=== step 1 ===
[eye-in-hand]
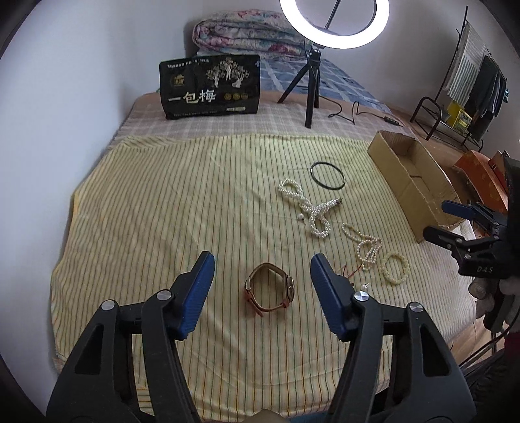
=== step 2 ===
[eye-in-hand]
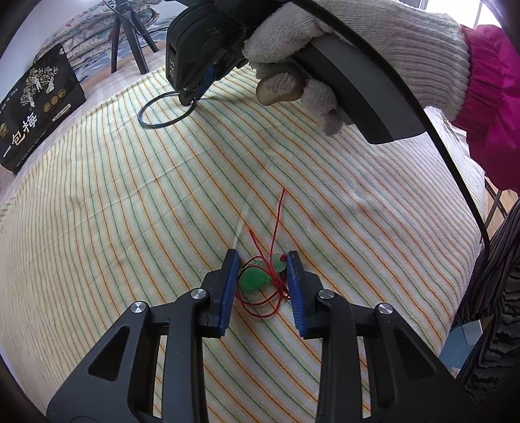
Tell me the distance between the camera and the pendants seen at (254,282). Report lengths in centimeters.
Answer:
11.1
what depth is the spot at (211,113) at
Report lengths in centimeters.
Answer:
17.7
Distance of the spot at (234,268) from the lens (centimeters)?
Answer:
10.3
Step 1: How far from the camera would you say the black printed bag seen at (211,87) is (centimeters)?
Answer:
39.4
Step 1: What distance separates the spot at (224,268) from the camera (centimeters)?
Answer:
23.5
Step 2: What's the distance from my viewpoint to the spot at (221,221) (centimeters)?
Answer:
12.8
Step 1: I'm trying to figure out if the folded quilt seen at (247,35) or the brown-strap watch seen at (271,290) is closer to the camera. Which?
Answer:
brown-strap watch
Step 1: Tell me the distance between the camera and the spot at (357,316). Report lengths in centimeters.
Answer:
6.3
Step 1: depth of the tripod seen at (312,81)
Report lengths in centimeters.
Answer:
40.7
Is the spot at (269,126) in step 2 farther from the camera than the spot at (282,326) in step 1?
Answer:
no
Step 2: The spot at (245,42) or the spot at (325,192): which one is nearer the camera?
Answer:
spot at (245,42)
